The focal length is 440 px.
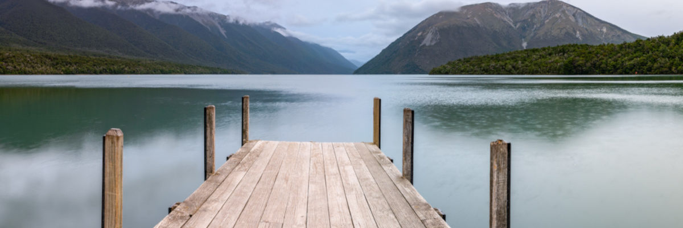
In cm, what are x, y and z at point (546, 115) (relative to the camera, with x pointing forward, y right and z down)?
(1873, 867, 6)

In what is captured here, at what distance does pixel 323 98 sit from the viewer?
33.3 metres

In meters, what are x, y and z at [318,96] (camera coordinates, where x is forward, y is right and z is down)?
(35.34, -1.84, -1.39)

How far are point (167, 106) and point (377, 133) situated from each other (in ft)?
57.9

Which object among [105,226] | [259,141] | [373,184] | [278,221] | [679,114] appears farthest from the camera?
[679,114]

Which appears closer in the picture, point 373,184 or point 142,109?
point 373,184

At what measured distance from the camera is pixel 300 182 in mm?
5336

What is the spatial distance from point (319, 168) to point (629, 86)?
1834 inches

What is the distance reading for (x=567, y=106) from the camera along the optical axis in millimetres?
22547

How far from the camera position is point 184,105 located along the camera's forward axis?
78.5 feet

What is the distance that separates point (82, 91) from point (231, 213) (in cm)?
3518

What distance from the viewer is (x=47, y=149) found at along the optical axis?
34.9 feet

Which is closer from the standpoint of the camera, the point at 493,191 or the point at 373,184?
the point at 493,191

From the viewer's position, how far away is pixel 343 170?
606 cm

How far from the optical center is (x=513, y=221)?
5961 mm

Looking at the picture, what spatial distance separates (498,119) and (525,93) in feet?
57.0

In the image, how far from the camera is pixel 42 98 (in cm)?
2656

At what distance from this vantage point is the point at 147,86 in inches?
1742

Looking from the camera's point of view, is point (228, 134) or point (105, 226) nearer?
point (105, 226)

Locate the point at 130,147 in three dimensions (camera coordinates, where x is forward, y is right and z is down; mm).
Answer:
(11148, -5333, 840)

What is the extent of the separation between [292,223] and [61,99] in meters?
27.5

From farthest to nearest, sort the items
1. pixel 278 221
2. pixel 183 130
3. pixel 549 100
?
pixel 549 100 > pixel 183 130 > pixel 278 221

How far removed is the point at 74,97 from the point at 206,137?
2654 cm
